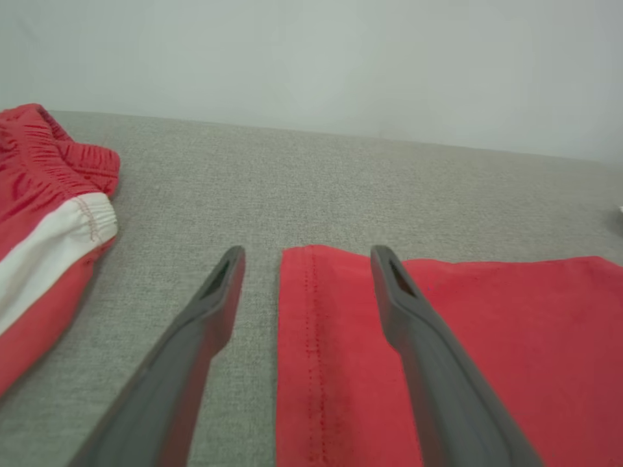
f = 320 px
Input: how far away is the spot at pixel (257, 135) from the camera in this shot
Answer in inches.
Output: Close to 10.7 in.
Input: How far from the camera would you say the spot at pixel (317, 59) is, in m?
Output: Looks like 0.379 m.
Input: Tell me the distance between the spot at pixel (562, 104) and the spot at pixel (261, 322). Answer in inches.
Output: My estimate is 21.8 in.
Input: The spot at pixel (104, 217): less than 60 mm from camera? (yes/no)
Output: No
